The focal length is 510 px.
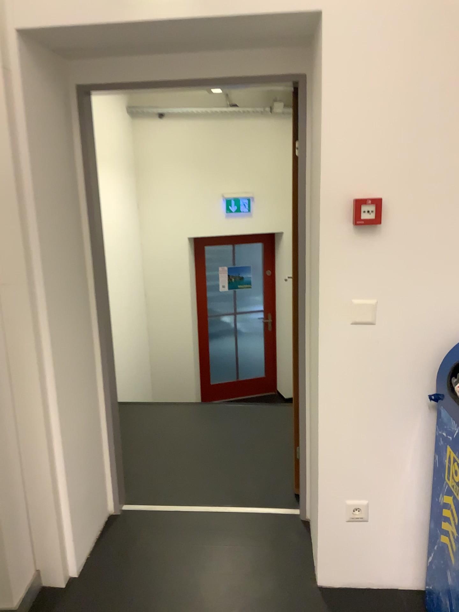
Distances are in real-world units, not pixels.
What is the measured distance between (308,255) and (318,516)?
1.08 meters

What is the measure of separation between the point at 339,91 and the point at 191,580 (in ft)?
6.42

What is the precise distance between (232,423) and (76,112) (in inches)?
89.0

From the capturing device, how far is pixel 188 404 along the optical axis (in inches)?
161

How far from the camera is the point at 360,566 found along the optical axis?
6.57 ft

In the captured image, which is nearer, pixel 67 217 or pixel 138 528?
pixel 67 217

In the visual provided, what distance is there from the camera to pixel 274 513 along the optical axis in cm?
249

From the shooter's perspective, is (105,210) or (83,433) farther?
(105,210)

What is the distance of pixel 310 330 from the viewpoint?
87.3 inches

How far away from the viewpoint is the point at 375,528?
197cm

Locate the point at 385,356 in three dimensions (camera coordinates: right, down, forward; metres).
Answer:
(0.56, 0.20, 1.82)

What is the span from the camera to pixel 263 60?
2020 mm

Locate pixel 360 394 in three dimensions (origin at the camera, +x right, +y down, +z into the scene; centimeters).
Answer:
(48, 35, 186)

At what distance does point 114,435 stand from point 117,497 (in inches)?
12.1

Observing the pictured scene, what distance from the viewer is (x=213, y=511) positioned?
8.28 feet

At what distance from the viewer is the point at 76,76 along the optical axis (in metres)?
2.08

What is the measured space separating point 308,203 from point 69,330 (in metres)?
1.12

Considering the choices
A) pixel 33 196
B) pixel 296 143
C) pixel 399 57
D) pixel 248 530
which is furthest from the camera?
pixel 248 530

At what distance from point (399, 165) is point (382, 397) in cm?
82

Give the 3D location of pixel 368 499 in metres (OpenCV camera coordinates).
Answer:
(0.53, 0.77, 1.95)

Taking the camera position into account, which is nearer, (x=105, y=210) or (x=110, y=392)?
(x=110, y=392)

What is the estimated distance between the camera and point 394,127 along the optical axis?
1.65 meters

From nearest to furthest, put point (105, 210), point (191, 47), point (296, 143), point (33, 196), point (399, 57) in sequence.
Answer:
point (399, 57)
point (33, 196)
point (191, 47)
point (296, 143)
point (105, 210)
